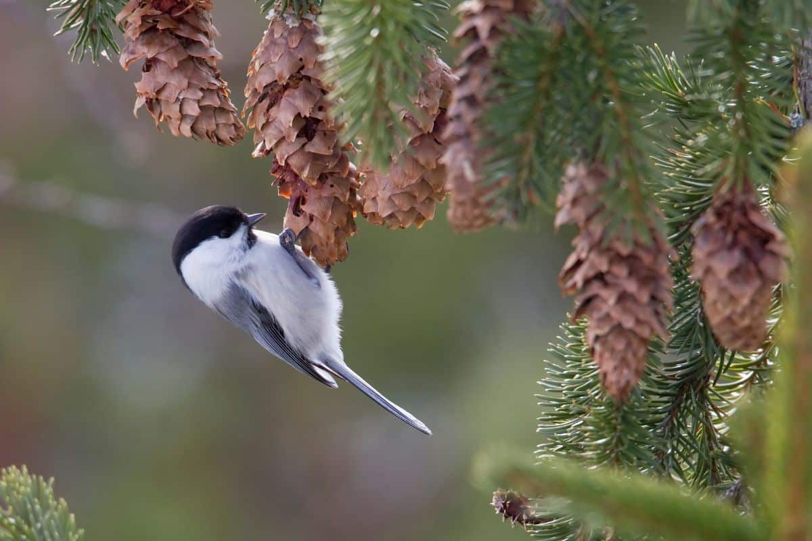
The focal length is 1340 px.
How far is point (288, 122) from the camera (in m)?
0.52
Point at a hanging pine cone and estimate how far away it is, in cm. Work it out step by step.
Location: (301, 136)
Edge pixels: (275, 15), (333, 263)
Apparent size = √((333 - 275)² + (263 - 15)²) = 255 px
Actual size ≈ 10.0 cm
Distance from the camera = focal length × actual size / apparent size = 1340 × 10.0 / 255 = 52.5 cm
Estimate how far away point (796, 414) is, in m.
0.37
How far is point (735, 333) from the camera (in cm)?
42.3
